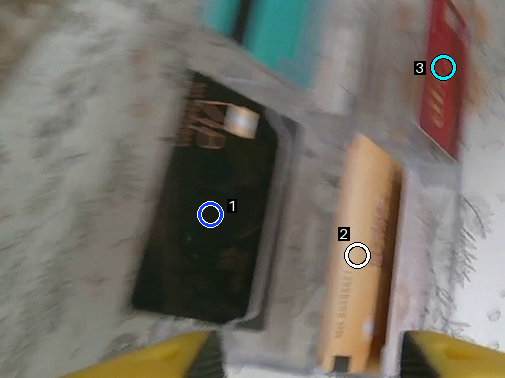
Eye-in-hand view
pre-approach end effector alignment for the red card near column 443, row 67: Right by 69 mm / up by 25 mm.
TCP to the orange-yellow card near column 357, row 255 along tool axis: 78 mm.
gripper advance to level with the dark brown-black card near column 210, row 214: 70 mm.
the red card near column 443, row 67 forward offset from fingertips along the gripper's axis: 164 mm.
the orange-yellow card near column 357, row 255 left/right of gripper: Right.
